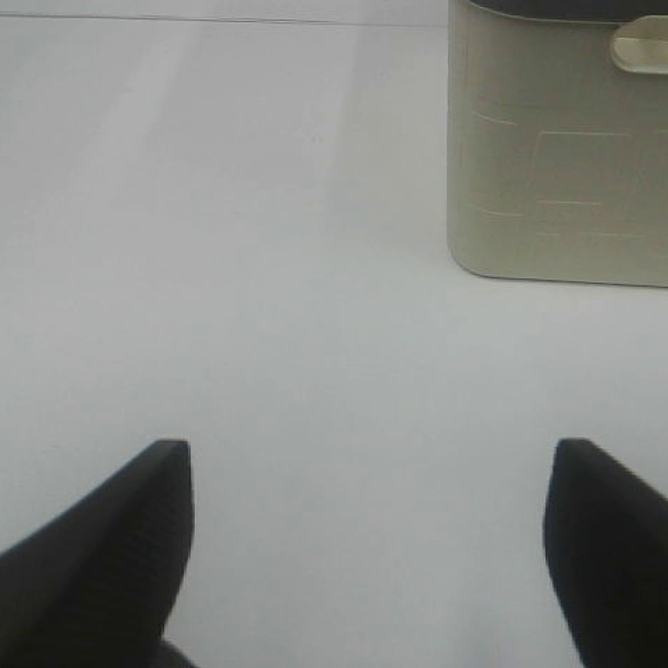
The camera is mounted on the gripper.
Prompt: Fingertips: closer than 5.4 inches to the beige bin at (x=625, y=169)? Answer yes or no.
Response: no

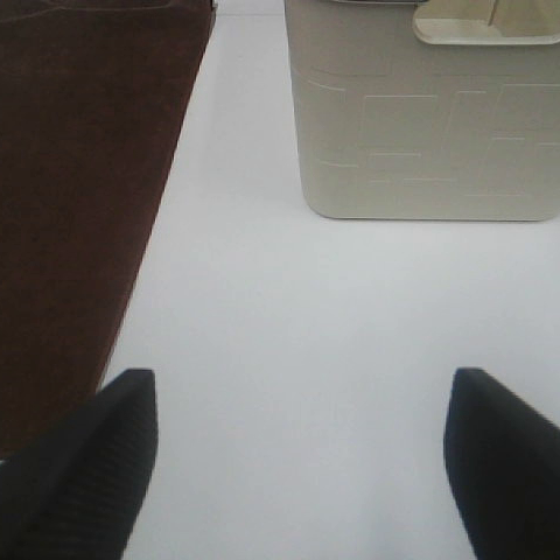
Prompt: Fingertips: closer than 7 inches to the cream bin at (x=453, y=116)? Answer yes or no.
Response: no

